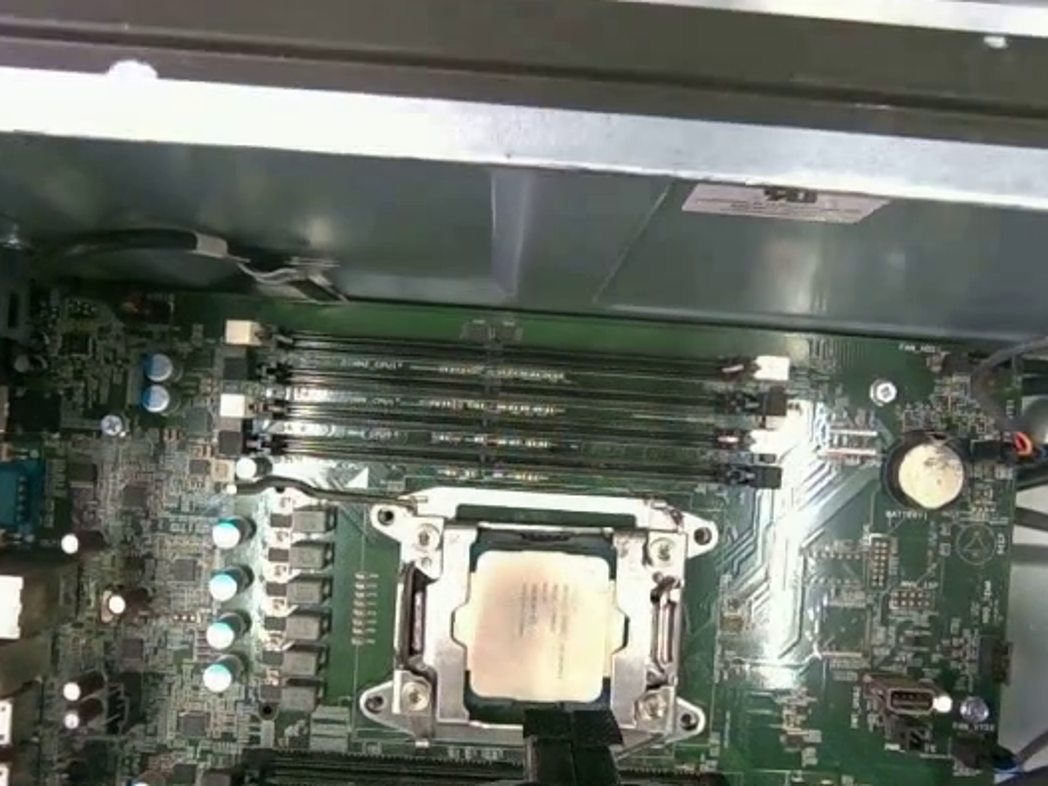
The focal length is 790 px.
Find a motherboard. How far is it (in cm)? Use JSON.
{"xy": [349, 532], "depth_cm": 23.5}
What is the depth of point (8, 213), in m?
0.169
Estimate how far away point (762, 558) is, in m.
0.238
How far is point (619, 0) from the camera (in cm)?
8.5
